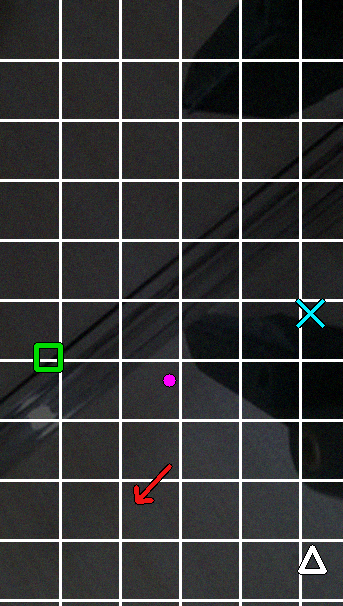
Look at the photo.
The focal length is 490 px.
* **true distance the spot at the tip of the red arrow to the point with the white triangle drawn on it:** 4.3 cm.
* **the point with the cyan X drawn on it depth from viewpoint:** 11.5 cm.
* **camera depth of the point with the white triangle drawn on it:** 10.8 cm.
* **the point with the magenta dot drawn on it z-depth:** 12.7 cm.
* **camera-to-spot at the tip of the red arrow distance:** 12.6 cm.
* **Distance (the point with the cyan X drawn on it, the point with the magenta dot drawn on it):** 3.9 cm.
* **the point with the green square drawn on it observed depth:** 14.2 cm.
